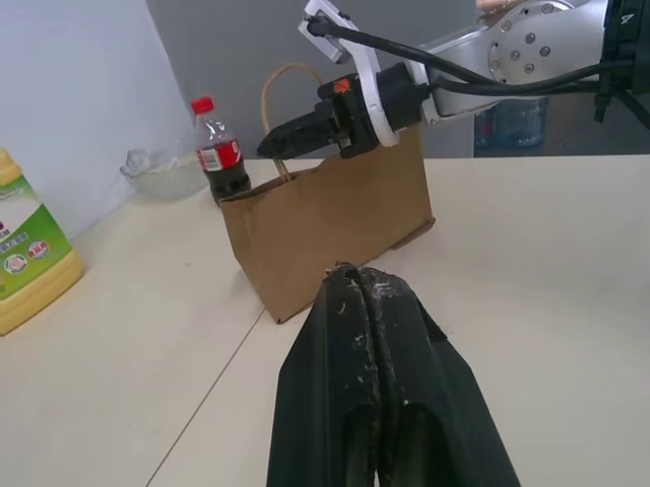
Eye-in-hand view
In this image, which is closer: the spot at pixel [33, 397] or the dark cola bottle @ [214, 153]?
spot at pixel [33, 397]
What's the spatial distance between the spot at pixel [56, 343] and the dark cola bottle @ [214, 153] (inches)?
11
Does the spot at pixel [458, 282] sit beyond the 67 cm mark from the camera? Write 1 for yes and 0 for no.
0
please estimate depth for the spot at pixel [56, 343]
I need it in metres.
0.43
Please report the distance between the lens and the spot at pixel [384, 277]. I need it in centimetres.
9
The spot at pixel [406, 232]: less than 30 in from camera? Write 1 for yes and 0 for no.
1
